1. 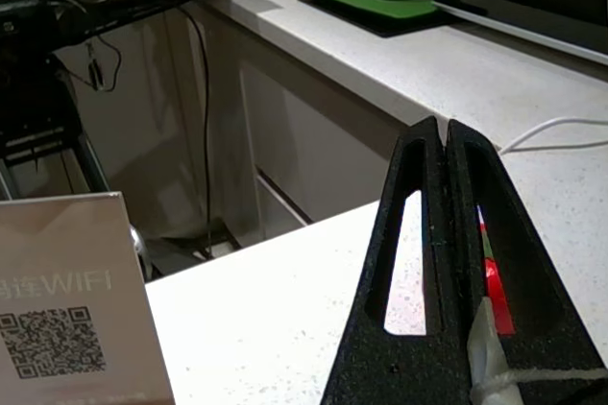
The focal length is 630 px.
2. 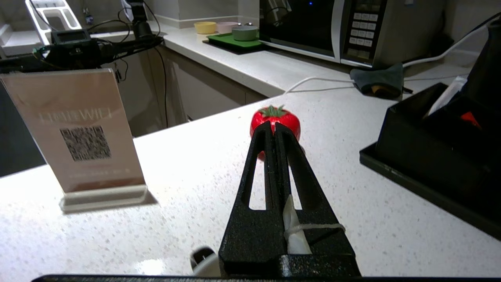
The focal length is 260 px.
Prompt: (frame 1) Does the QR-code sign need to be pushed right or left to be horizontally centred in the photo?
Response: Right

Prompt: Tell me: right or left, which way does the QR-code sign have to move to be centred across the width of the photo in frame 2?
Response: Right

